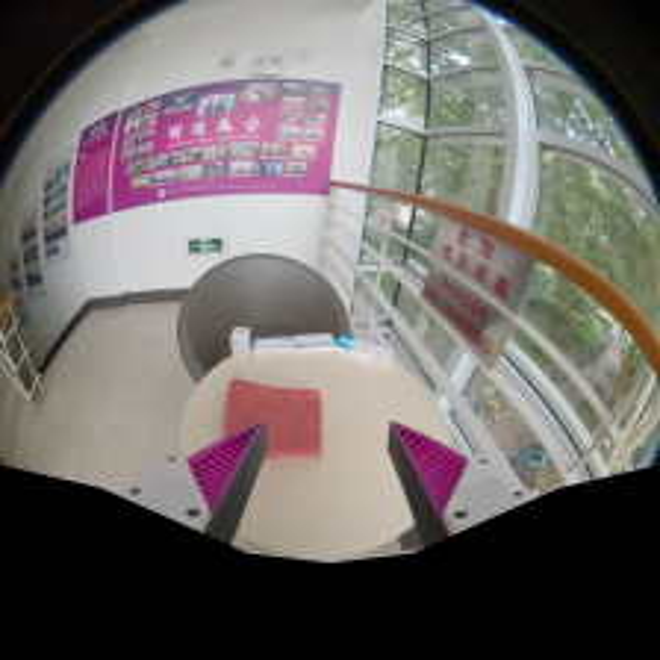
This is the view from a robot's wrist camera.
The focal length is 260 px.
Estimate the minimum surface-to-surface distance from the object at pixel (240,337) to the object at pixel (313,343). 13.4 cm.
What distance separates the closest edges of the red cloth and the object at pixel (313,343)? 17.6 cm.
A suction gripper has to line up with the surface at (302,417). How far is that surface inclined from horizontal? 8 deg.
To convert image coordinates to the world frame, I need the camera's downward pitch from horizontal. 33 deg.
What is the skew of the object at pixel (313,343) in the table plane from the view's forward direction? 73 deg.
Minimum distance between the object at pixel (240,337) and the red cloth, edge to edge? 13.1 cm.
